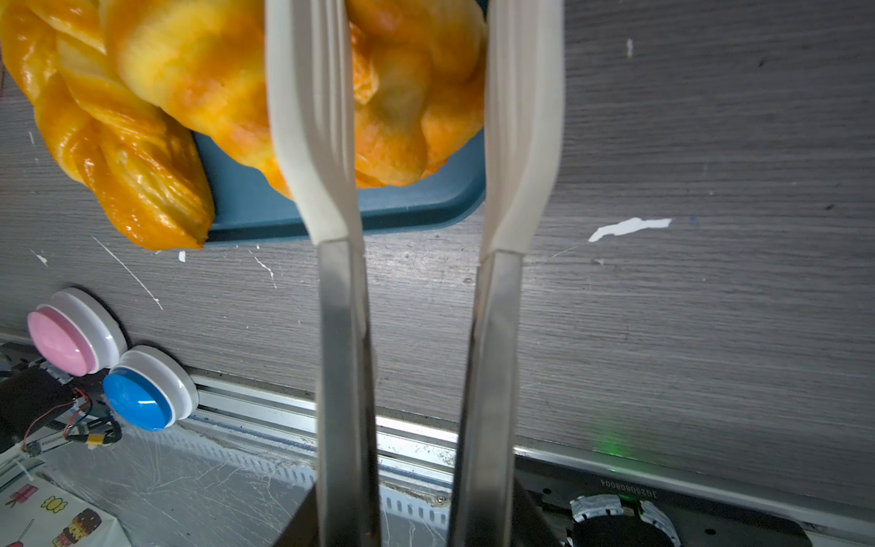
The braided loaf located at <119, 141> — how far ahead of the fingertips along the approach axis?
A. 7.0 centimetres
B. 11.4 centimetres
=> B.
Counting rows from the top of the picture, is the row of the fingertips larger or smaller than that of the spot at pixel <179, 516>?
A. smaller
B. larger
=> A.
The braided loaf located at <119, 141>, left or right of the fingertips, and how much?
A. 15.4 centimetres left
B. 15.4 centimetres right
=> A.
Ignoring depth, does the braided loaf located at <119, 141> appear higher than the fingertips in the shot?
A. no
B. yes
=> B.
